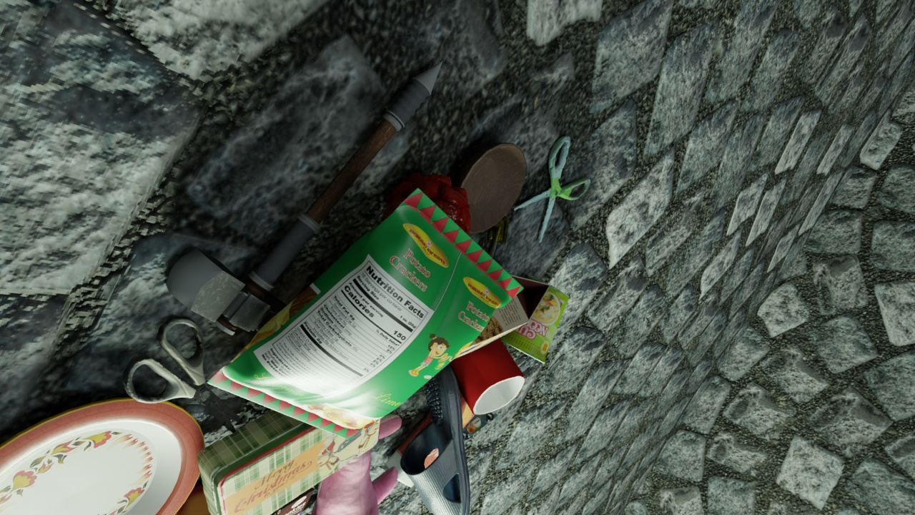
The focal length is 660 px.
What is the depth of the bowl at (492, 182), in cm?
77.7
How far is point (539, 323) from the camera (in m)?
0.943
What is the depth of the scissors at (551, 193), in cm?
92.0
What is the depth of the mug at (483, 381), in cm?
93.5
